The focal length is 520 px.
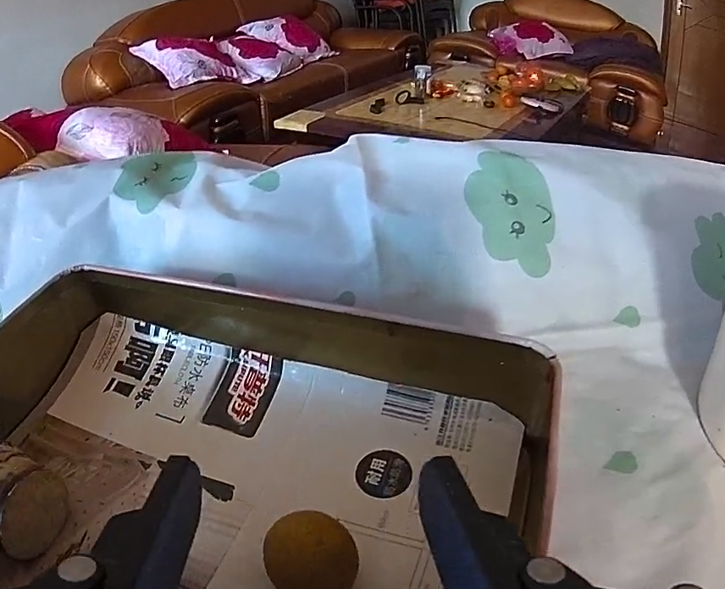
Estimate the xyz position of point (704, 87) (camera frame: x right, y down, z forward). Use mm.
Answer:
(2699, -1643, 3192)

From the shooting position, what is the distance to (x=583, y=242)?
0.230 meters

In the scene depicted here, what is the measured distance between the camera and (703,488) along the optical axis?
0.157 meters

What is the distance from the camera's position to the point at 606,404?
0.194 m

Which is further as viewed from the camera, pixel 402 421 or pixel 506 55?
pixel 506 55

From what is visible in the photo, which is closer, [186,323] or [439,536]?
[439,536]

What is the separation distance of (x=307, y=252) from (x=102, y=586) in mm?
174

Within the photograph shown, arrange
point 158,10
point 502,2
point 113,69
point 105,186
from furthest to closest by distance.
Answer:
point 502,2 → point 158,10 → point 113,69 → point 105,186

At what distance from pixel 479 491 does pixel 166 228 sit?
174mm

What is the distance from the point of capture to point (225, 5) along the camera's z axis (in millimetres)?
2654

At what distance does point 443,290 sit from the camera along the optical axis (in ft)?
0.740

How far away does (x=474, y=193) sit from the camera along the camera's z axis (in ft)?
0.772

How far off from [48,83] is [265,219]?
2619 mm

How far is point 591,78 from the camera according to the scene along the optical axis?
8.896ft

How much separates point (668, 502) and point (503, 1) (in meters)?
4.038

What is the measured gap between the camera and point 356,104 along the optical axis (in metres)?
1.735

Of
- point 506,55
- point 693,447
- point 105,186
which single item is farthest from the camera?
point 506,55

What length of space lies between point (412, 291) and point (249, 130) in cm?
207.3

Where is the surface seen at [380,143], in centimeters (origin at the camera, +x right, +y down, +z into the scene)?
(1.0, -7.7, 25.9)

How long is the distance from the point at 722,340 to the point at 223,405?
0.204 metres

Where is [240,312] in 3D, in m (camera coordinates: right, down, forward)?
(-0.045, 0.006, 0.187)

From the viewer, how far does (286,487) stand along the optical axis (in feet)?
0.542

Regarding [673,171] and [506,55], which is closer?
[673,171]
